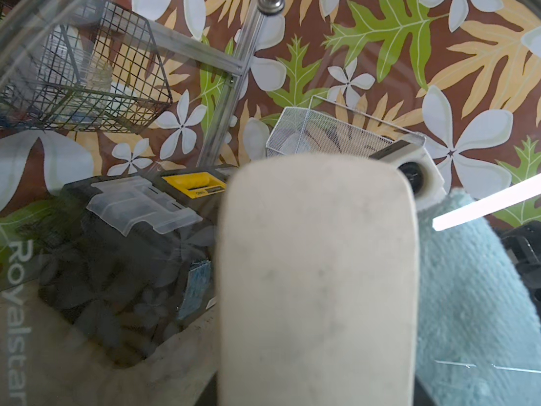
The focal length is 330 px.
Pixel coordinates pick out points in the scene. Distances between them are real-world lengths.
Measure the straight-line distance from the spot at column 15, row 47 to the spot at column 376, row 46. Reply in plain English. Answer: That's roughly 0.626 metres.
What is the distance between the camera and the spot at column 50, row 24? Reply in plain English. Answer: I'd say 0.153 metres.
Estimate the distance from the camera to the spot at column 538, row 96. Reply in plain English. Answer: Looks like 0.506 metres.
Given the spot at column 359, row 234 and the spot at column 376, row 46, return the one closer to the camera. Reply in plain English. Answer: The spot at column 359, row 234, I think.
